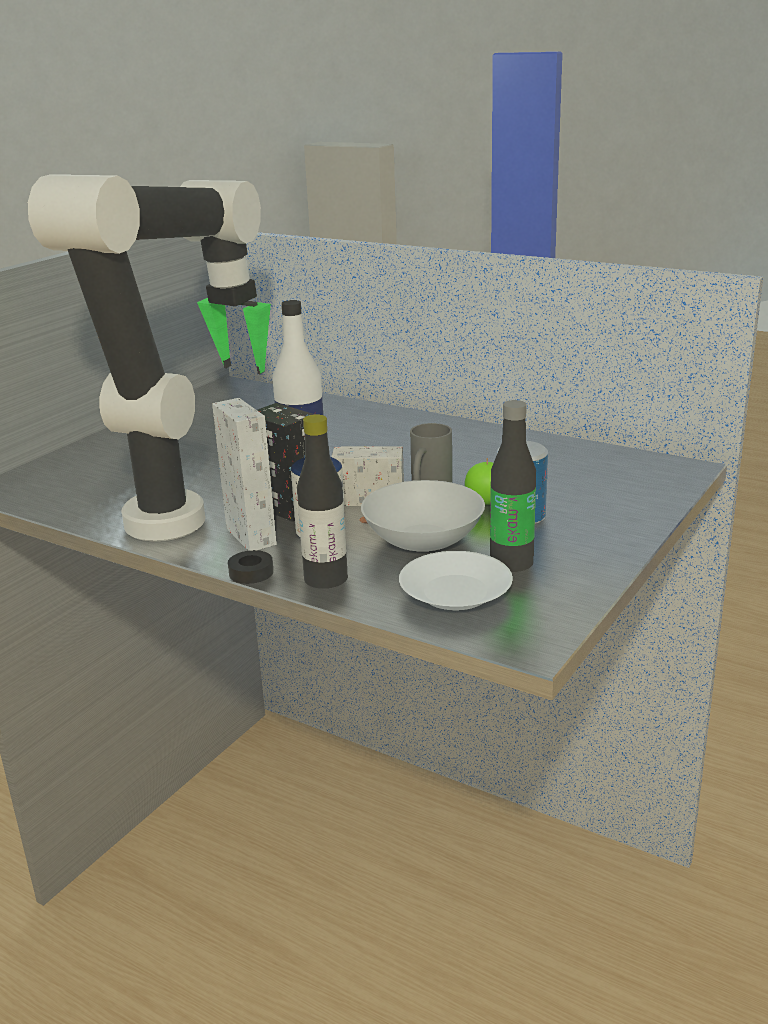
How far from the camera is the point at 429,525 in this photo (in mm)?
1537

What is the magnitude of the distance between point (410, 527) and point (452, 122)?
392.3 cm

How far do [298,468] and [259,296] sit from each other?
2.564 ft

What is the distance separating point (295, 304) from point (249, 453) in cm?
27.3

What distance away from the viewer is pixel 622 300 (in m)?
1.73

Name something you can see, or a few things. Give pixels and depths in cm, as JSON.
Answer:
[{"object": "mug", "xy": [431, 452], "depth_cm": 158.2}]

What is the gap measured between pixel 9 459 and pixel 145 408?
47.3 cm

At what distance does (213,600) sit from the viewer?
2363mm

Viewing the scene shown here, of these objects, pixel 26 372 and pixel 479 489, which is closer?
pixel 479 489

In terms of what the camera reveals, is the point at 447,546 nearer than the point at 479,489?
Yes

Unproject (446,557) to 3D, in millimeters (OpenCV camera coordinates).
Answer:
(85, 62, 1413)

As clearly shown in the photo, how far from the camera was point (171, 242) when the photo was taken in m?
2.02

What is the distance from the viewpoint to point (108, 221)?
4.194 ft

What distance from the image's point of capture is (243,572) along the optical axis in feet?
4.59

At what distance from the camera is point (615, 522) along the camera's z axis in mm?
1532

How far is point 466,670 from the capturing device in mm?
1243

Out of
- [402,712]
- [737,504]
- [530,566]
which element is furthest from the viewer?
[737,504]

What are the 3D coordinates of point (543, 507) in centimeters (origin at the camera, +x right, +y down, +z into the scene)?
(23.6, -0.7, 153.2)
